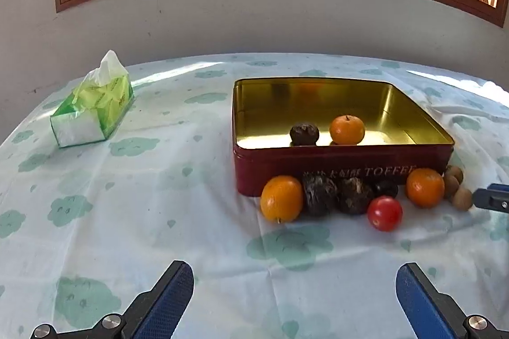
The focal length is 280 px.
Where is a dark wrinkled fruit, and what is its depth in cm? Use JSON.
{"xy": [304, 133], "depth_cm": 31.1}
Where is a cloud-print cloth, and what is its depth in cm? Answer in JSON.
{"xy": [158, 224], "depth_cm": 21.7}
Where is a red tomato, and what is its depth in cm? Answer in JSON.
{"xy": [385, 213], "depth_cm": 21.9}
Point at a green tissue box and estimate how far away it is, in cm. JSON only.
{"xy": [91, 108], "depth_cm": 28.1}
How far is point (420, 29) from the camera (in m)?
0.71
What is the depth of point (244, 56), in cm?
59.8
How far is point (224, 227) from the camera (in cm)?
22.2
